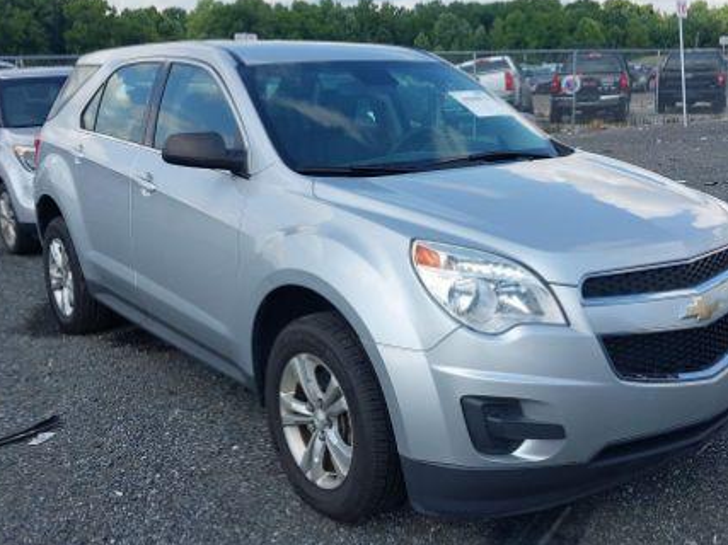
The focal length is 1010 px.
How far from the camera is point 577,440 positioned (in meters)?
3.20

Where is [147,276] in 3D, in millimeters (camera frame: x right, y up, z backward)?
(-1064, -22, -5002)

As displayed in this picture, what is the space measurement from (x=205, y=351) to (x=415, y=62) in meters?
1.82

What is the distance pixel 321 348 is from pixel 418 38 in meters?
76.8

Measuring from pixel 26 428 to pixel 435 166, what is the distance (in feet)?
7.77

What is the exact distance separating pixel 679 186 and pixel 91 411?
3.06m

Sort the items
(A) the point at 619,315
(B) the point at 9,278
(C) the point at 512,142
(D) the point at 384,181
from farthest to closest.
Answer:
1. (B) the point at 9,278
2. (C) the point at 512,142
3. (D) the point at 384,181
4. (A) the point at 619,315

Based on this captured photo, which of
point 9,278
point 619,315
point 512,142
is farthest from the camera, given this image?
point 9,278

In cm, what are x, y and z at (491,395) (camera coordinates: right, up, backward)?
(40, -39, -317)

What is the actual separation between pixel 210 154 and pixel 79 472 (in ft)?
4.89

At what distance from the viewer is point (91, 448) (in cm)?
463

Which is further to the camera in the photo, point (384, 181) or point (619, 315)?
point (384, 181)

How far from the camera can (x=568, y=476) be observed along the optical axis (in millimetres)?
3245

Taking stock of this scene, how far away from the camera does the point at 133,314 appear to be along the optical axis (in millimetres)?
5335

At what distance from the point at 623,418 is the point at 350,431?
3.15 feet

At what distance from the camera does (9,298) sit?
7.71 metres

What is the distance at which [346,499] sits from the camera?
362 cm

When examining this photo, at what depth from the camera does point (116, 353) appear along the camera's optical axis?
6.11 m

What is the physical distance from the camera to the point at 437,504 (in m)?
3.32

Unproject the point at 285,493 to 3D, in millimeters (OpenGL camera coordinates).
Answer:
(-319, -897, -4094)

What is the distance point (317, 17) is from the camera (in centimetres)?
7712
